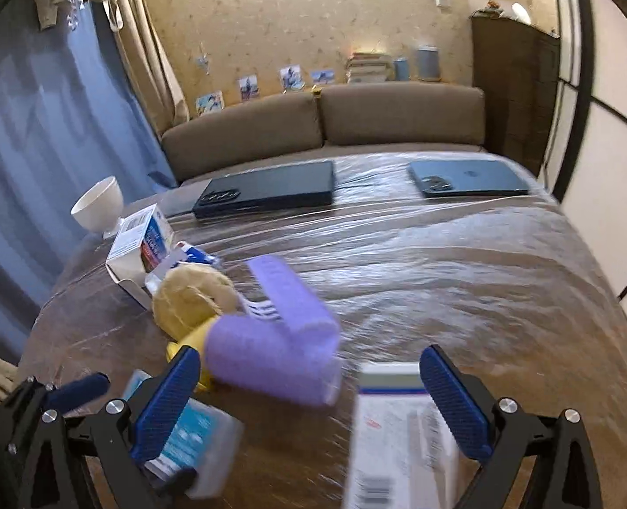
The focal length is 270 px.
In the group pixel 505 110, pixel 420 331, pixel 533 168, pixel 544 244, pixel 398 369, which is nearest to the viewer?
pixel 398 369

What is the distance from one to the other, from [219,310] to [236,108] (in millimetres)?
1474

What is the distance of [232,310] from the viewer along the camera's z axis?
6.70 inches

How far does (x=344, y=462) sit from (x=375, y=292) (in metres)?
0.113

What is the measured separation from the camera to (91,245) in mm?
325

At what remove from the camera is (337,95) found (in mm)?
1244

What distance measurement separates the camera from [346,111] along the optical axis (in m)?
1.289

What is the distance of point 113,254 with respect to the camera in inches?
8.07

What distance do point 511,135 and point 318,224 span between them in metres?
1.608

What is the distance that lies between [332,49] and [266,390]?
1.769m

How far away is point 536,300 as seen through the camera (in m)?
0.150

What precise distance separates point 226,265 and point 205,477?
170 millimetres

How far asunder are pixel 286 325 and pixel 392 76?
169.5 centimetres

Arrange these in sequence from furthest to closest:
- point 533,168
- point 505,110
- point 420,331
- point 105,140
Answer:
point 533,168, point 505,110, point 105,140, point 420,331

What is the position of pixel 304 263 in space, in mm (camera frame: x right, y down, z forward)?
(-7, 7, 214)

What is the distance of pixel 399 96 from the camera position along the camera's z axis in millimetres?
1202

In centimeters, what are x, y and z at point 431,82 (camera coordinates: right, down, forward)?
(71.9, -108.3, 132.3)

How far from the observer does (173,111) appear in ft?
4.459

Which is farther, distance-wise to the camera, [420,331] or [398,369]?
[420,331]

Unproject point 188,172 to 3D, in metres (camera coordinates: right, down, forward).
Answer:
(-0.763, -0.518, 1.497)

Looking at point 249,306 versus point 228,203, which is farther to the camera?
point 228,203

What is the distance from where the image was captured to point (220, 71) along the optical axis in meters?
1.360

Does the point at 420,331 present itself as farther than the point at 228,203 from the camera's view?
No
